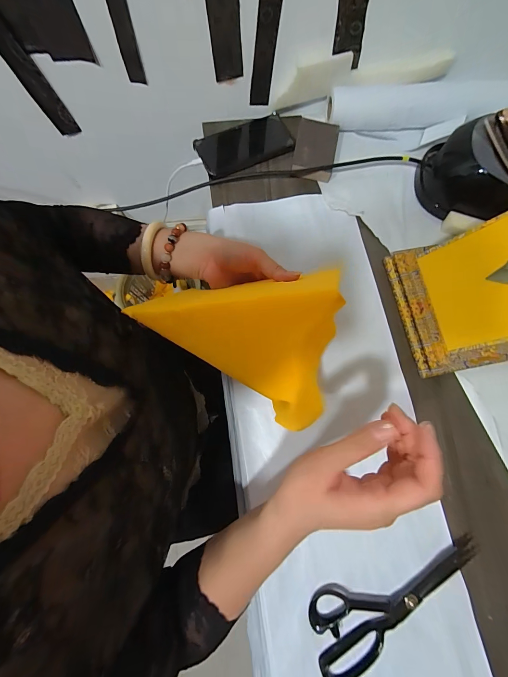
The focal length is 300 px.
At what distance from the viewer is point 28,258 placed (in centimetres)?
26.3

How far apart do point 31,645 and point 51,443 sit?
0.110 m

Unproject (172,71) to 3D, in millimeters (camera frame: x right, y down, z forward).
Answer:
(-131, -428, 474)

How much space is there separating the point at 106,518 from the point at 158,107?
2.035ft

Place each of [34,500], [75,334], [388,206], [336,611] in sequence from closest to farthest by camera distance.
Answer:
[34,500] < [75,334] < [336,611] < [388,206]

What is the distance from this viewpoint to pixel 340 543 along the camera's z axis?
1.342 feet

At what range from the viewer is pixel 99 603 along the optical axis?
206 mm

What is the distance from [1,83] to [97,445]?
0.603 m

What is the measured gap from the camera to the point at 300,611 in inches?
14.58

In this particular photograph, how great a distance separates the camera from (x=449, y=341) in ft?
1.348

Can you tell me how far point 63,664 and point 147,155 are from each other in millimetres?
716

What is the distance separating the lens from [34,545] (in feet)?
0.587

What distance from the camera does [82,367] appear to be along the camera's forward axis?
0.829ft

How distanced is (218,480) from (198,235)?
40.2 cm

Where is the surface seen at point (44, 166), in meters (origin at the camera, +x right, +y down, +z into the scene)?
(-0.429, -0.354, 0.608)

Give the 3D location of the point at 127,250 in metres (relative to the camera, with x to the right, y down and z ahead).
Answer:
(-0.166, -0.115, 0.389)

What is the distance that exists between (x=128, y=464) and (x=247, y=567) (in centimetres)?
15.2

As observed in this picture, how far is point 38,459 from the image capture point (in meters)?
0.190

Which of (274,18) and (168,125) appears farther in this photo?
(168,125)

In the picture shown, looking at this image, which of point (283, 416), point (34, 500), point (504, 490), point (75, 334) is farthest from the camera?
point (504, 490)

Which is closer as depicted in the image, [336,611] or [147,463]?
[147,463]

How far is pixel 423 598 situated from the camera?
0.374 m

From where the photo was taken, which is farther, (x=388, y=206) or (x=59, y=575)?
(x=388, y=206)
